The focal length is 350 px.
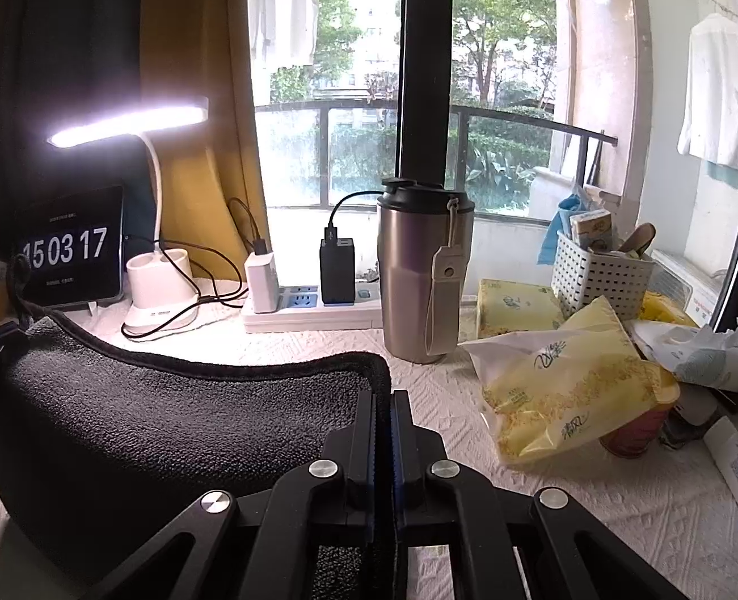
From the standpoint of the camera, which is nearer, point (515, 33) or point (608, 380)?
point (608, 380)

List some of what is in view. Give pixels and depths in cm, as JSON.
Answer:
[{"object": "white basket", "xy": [601, 277], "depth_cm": 30.3}, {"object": "steel tumbler", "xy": [422, 277], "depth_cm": 29.1}, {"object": "towel", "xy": [159, 431], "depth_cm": 13.3}]

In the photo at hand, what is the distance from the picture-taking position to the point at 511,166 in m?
2.014

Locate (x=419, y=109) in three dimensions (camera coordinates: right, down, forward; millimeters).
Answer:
(72, -281, 458)

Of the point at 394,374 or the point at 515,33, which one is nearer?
the point at 394,374

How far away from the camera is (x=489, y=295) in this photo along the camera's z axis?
35.4 centimetres

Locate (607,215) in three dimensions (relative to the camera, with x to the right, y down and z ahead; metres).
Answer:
(0.248, -0.090, 0.297)

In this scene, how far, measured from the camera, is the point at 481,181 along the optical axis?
6.723 ft

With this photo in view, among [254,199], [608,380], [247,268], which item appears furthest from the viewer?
[254,199]

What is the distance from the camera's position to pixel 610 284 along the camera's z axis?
0.996 feet

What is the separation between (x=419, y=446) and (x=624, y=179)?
2.195 meters

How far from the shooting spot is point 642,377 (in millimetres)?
160

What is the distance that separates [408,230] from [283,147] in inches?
70.13

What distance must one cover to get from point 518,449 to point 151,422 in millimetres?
221

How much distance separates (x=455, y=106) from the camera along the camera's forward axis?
173.7 cm

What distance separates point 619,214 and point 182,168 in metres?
2.156

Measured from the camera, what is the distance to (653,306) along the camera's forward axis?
336 millimetres

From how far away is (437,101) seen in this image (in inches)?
17.55
